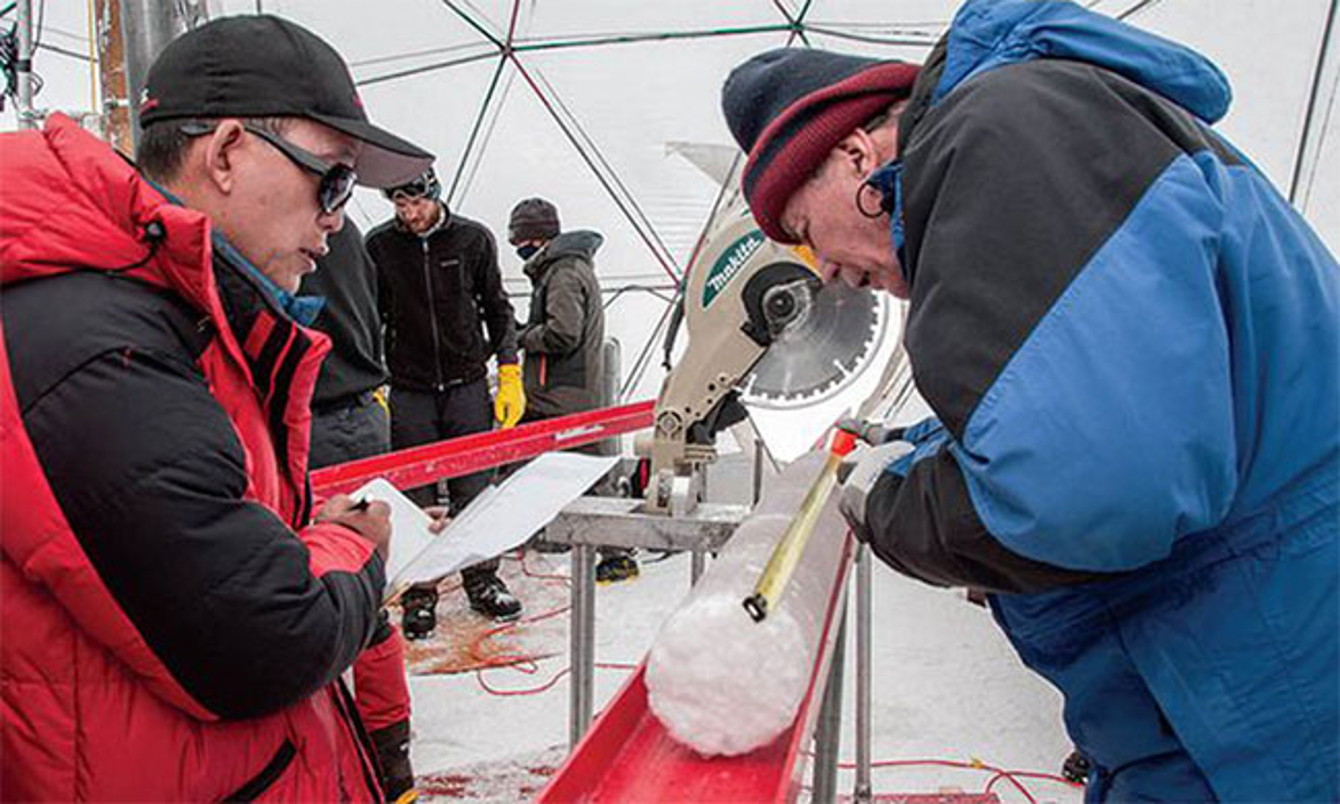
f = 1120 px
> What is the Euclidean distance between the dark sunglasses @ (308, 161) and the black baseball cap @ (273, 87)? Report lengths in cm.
7 centimeters
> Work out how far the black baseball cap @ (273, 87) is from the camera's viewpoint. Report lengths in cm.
97 centimeters
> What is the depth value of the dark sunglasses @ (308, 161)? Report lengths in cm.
98 centimeters
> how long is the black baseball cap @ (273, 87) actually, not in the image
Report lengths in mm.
250 millimeters
